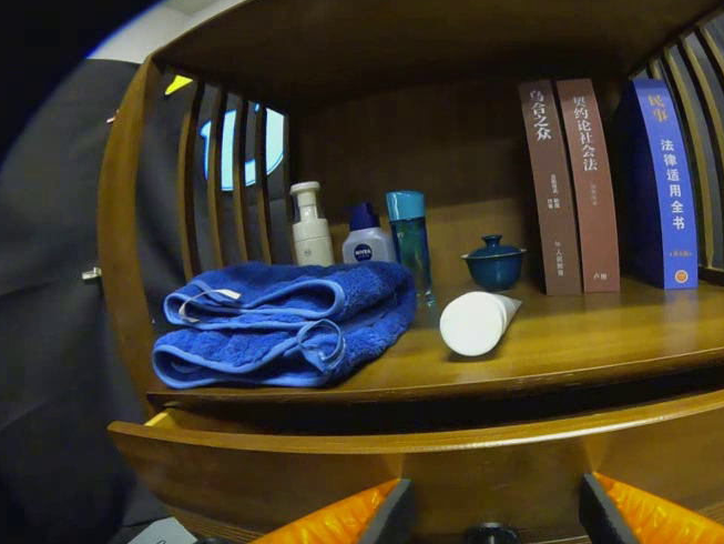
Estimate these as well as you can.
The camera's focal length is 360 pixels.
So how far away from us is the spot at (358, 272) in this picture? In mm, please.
Approximately 253 millimetres.
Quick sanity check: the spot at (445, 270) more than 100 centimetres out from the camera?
Nope
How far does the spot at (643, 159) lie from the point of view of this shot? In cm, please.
It's about 27.2 centimetres away.
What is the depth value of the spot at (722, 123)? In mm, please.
The camera is 199 millimetres from the spot at (722, 123).
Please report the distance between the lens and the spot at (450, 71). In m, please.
Somewhere near 0.450 metres.
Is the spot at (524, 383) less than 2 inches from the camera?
Nope
